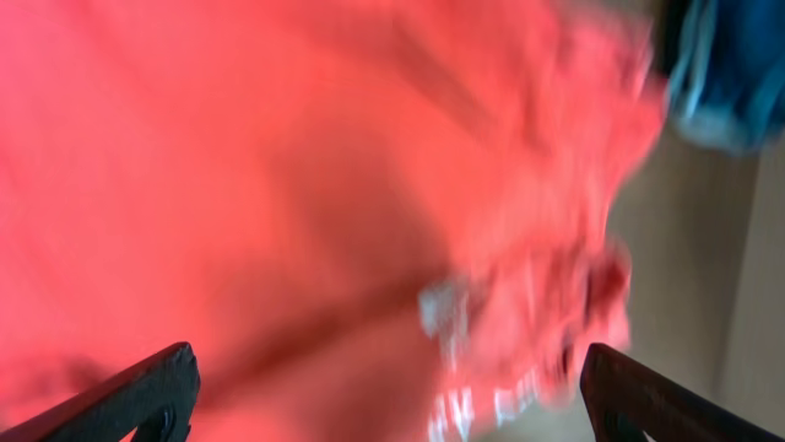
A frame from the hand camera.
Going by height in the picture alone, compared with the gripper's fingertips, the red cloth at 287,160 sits higher.
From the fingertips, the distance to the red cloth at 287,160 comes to 15.2 cm.
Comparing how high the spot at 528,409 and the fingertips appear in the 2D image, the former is lower.
